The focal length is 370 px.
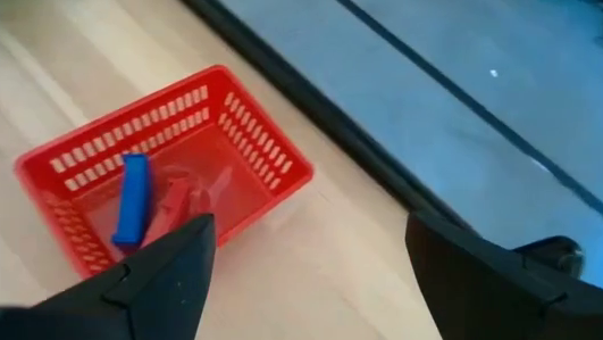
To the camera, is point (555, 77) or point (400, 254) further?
point (555, 77)

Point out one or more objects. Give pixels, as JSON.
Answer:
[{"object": "red mesh basket", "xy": [165, 185]}]

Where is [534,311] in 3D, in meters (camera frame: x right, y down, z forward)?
(0.038, 0.023, 0.063)

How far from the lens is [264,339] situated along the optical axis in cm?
25.3

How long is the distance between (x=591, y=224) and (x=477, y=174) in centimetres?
52.0

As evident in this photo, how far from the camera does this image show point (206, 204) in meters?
0.28

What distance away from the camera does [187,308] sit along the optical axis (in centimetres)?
8.2

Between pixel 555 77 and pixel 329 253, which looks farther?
pixel 555 77

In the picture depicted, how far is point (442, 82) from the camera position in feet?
5.52

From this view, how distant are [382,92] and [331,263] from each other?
1.36 metres

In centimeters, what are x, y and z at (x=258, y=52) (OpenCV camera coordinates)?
(-4.1, -11.1, 34.5)

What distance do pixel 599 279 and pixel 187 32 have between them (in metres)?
1.73

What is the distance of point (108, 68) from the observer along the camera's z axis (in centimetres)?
31.1

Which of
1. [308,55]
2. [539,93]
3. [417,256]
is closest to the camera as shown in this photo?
[417,256]

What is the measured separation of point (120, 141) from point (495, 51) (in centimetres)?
206.0

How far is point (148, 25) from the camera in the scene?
1.123 ft

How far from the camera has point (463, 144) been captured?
1.55m

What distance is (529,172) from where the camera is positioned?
1583mm
